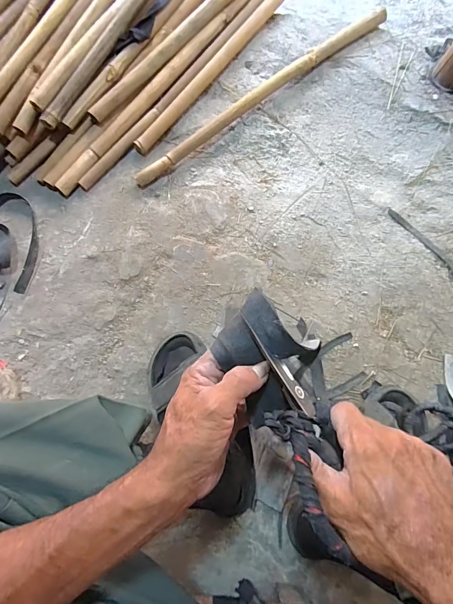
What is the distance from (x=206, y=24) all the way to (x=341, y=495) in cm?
92.0

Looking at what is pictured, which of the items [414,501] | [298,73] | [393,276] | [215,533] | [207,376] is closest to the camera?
[414,501]

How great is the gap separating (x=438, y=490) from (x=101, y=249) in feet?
2.122

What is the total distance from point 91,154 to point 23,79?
19.5 centimetres

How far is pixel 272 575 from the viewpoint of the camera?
58.8 centimetres

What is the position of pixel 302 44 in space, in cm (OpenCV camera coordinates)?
(17.3, -59.1, 79.5)

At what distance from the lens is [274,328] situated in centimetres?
31.8

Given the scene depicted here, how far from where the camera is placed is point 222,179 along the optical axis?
746 mm

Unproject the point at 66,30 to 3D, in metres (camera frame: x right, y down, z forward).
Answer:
(-0.344, -0.582, 0.724)

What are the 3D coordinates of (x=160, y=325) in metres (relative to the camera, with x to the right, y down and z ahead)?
(-0.124, 0.043, 0.669)

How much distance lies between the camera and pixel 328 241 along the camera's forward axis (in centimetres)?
70.3

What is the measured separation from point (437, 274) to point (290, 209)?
12.00 inches

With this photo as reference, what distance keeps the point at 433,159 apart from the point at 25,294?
877 millimetres

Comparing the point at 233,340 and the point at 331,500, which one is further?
the point at 233,340

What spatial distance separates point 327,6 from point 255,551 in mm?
1580

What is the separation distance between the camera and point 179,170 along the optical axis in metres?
0.759

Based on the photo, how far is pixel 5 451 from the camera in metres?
0.342

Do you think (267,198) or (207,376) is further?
(267,198)

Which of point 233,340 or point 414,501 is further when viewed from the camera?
point 233,340

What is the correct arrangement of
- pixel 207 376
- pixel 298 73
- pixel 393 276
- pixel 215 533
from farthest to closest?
1. pixel 298 73
2. pixel 393 276
3. pixel 215 533
4. pixel 207 376

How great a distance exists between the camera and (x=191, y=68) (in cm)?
77.3

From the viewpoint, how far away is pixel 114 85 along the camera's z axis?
0.736m

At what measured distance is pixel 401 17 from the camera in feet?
3.883
